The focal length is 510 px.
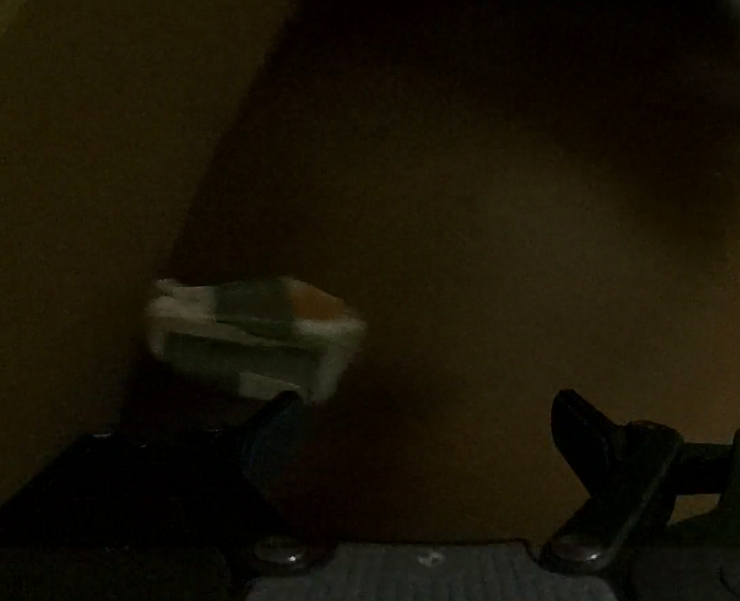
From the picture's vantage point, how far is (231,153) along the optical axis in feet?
1.019

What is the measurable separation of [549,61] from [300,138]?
0.589ft

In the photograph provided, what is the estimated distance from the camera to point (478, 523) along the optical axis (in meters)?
0.270

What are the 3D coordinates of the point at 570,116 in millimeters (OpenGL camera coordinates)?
(131, 122, -305)

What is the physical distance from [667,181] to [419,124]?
17.2 centimetres

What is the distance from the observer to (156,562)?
62 mm

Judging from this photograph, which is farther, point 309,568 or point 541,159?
point 541,159

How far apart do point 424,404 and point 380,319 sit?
0.054 metres

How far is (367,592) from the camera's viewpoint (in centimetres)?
5.8

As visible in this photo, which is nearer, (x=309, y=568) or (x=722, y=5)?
(x=309, y=568)

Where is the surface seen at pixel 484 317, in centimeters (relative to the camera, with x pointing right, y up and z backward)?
(6.5, -1.0, -28.8)

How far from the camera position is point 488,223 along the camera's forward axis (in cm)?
29.6

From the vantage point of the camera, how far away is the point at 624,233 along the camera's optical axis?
0.291m

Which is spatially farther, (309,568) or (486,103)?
(486,103)

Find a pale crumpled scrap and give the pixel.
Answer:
(255, 336)

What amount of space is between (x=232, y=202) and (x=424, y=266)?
124 mm

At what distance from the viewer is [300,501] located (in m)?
0.278

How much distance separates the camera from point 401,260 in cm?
29.5
